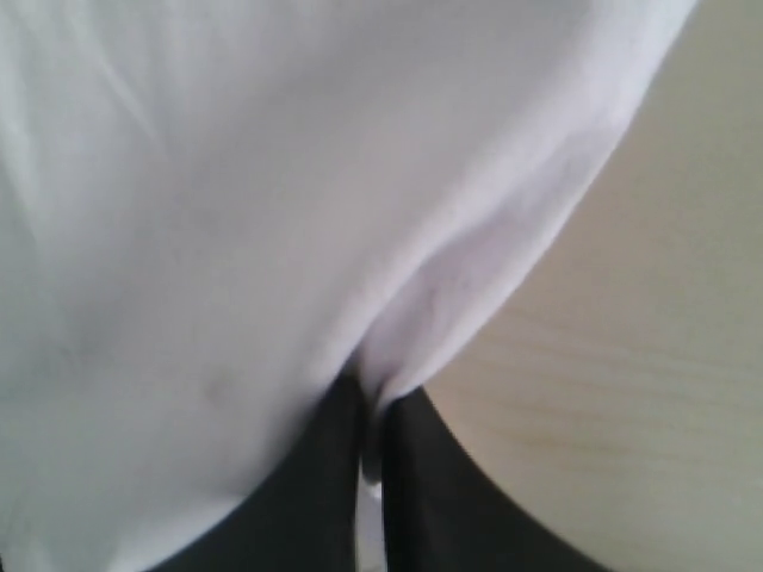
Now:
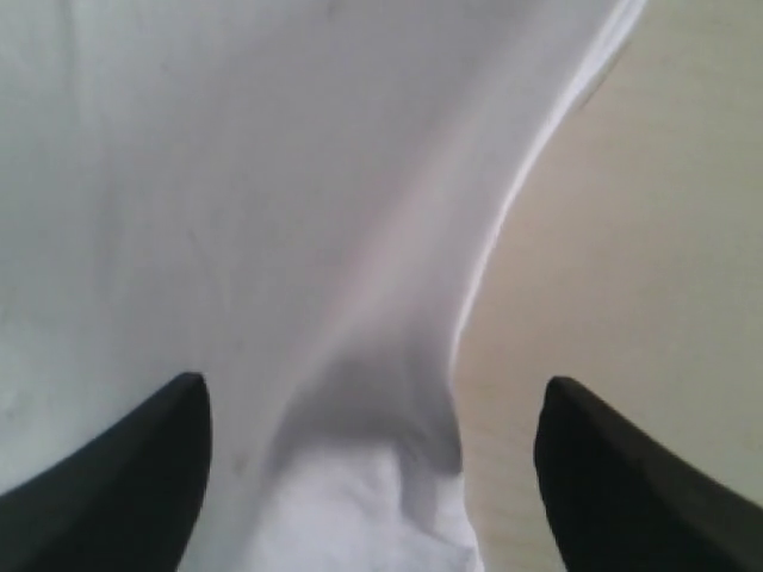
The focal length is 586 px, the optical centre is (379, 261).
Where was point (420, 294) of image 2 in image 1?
[423, 151]
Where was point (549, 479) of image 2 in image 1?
on the gripper
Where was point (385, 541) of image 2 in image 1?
hidden
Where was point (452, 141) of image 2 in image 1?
out of view
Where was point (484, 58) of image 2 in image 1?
out of view
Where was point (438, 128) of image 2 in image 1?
out of view
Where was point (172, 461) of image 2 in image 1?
on the gripper
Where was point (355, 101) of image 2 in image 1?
out of view
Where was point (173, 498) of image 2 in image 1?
on the gripper
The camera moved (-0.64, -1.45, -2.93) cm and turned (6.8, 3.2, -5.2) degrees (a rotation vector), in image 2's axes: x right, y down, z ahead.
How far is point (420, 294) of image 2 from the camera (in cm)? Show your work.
Same point in image 1: (423, 151)
Lens distortion: small
Without the rotation = (423, 151) rotated by (-6.8, -3.2, 5.2) degrees = (396, 225)
Parallax in y = 225 - 294 = -69 px
Pixels from centre = 225 - 261 = -36 px
Depth = (focal length * move down - pixels from centre * move ahead) / parallax = (586 * (-1.45) - (-36) * (-2.93)) / (-69) = (-849.7 - 105.48) / (-69) = -955.18 / (-69) = 13.8 cm
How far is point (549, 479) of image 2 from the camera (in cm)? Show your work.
Same point in image 1: it moves with the camera, so can't triangulate
Depth by eye ≈ 11.3 cm
